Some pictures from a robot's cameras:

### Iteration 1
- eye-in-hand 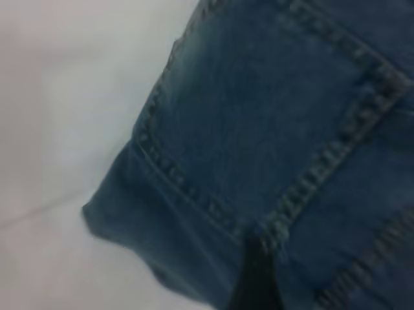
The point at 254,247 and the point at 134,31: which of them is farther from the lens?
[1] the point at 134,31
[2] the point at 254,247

1

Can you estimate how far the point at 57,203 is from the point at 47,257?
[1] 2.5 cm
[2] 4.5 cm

2


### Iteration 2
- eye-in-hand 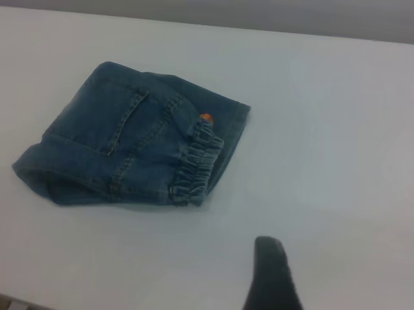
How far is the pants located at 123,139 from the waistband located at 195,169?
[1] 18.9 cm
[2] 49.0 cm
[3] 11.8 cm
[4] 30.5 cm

3

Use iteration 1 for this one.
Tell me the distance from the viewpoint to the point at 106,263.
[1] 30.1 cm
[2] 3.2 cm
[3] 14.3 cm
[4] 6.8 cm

1

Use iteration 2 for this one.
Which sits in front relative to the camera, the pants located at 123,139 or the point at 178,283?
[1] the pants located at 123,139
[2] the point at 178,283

2

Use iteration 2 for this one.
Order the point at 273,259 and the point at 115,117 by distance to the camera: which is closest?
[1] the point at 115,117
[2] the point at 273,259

2

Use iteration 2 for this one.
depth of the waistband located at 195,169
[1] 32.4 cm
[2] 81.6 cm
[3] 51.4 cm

3

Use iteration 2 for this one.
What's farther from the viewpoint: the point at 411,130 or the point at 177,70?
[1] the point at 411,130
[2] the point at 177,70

2

